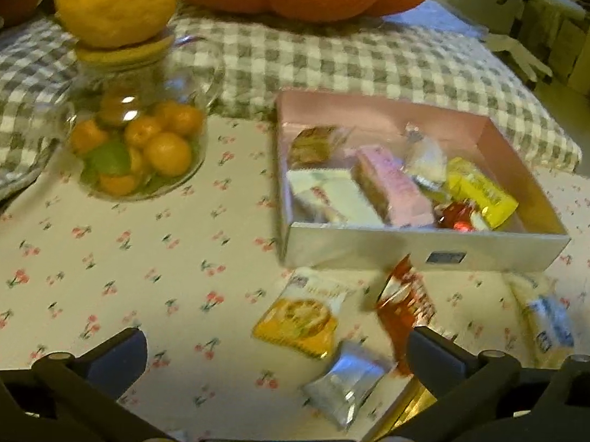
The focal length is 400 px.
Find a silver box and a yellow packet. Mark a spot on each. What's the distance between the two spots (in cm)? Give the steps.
Silver box: at (533, 236), depth: about 28.1 cm
Yellow packet: at (302, 319), depth: about 25.2 cm
Gap in the image plane: about 20.1 cm
Depth gap = 28.1 - 25.2 = 2.9 cm
Straight-line distance = sqrt(gap in the image plane^2 + depth gap^2) = sqrt(20.1^2 + 2.9^2) = 20.3 cm
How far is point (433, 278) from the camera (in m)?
0.303
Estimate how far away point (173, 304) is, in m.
0.271
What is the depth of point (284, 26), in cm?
44.1
